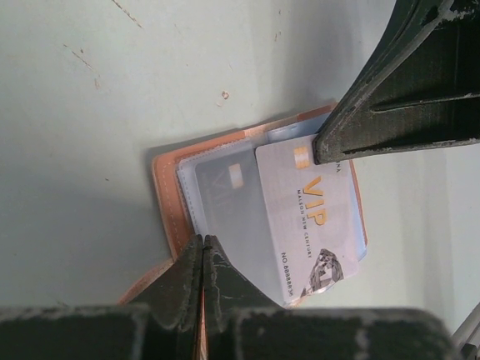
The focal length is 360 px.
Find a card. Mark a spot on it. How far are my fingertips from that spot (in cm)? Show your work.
Where the fingertips would meet: pixel (203, 244), depth: about 14.9 cm
Card: pixel (312, 210), depth: about 19.7 cm
Forward = object depth - fingertip depth = 19.7 - 14.9 = 4.8 cm
Right of the fingertips: about 6.0 cm
Down from the fingertips: about -1.3 cm
Total distance = sqrt(forward^2 + right^2 + down^2) = sqrt(4.8^2 + 6.0^2 + (-1.3)^2) = 7.8 cm
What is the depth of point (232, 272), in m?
0.102
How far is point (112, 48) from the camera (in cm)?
13.4
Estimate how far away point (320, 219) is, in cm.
20.1
